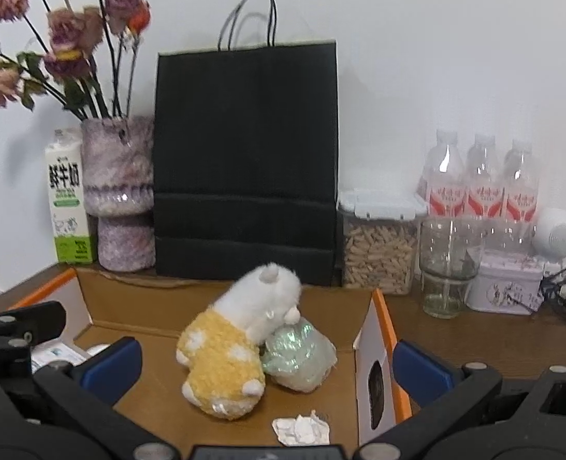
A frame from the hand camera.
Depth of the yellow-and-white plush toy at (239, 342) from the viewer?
Approximately 28.7 cm.
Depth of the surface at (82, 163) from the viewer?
Approximately 56.0 cm.
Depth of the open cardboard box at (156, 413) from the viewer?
Approximately 27.8 cm.
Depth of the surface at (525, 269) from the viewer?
Approximately 43.4 cm.
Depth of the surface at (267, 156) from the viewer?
Approximately 48.1 cm.
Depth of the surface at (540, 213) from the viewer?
Approximately 50.0 cm.
